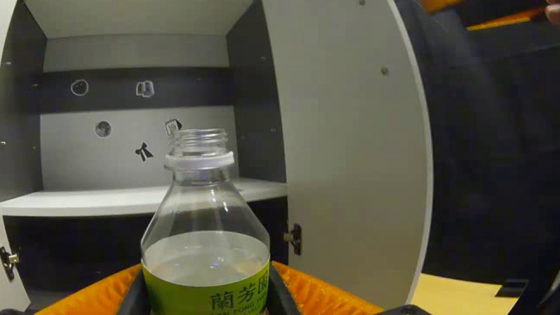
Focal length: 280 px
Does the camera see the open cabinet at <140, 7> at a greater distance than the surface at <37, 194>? yes
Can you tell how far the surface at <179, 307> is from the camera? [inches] about 4.0 inches
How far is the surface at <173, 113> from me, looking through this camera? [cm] about 63.0 centimetres
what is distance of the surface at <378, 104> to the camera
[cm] about 29.1 centimetres
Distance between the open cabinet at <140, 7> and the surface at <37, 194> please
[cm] about 51.0 centimetres
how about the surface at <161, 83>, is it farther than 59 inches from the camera no
